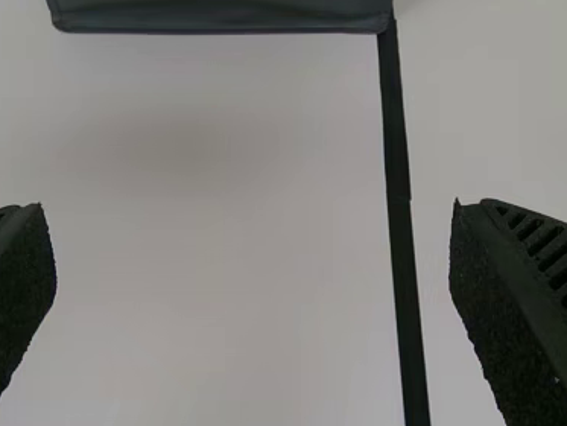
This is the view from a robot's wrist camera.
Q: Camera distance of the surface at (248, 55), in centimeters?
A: About 51.4 centimeters.
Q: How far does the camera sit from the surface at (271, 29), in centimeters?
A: About 51.8 centimeters.
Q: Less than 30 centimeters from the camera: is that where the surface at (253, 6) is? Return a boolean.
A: False
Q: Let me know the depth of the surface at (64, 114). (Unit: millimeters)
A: About 488 millimeters.
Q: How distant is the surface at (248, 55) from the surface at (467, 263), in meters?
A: About 0.438 meters.
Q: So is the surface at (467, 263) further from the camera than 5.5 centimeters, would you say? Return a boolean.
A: True
